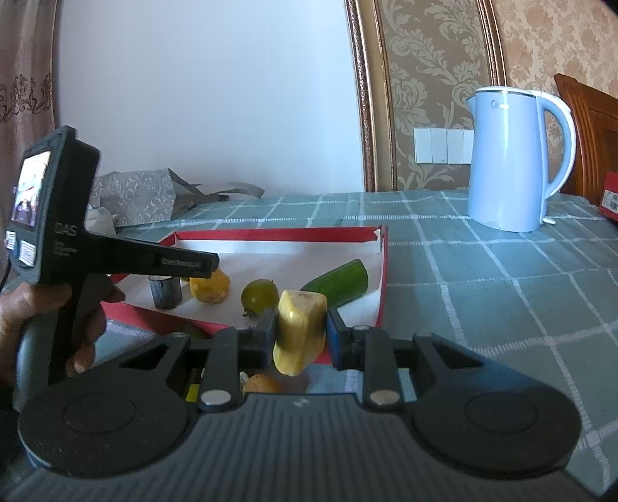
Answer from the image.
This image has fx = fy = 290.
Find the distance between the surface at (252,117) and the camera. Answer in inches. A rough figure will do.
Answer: 30
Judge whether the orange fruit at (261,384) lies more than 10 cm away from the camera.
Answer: Yep
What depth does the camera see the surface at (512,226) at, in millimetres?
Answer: 370
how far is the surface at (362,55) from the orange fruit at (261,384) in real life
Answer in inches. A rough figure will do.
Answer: 27
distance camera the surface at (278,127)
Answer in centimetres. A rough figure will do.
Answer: 77
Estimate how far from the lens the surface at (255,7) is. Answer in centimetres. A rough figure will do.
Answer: 62
